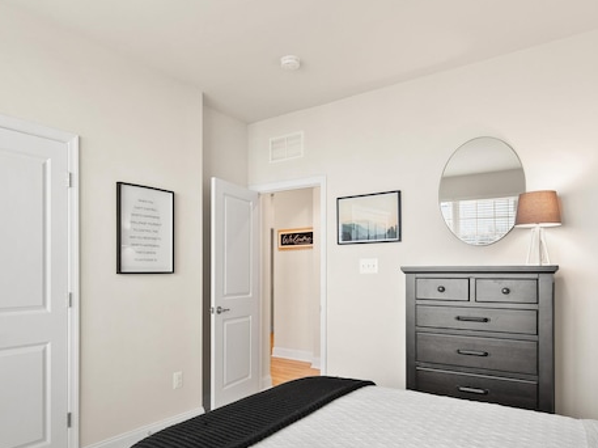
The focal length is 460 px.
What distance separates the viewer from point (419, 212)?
138 inches

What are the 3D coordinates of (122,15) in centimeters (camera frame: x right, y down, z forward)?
(-101, -118, 261)

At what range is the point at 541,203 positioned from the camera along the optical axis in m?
2.81

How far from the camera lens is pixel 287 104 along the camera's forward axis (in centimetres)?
403

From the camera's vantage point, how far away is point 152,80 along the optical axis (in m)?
3.31

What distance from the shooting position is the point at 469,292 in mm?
2784

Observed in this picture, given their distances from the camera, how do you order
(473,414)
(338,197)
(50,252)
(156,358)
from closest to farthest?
(473,414), (50,252), (156,358), (338,197)

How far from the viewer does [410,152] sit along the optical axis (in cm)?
360

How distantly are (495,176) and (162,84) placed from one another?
8.00 ft

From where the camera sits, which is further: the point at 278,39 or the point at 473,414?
the point at 278,39

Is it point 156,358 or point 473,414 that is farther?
point 156,358

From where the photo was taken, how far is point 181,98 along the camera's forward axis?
3.54 meters

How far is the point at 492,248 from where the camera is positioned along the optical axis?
3.20 m

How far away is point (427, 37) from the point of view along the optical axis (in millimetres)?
2977

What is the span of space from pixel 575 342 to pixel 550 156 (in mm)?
1168

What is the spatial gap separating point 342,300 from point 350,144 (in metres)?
1.29

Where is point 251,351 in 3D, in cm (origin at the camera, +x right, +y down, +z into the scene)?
(-44, 117, 410)

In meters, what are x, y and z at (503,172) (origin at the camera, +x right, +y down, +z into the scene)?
(1.36, -0.34, 3.20)

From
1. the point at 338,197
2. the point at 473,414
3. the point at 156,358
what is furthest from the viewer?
the point at 338,197

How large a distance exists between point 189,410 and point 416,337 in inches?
73.2

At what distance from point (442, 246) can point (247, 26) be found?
198 centimetres

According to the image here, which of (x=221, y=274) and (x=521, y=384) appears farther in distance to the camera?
(x=221, y=274)

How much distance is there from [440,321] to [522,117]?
1.47 m
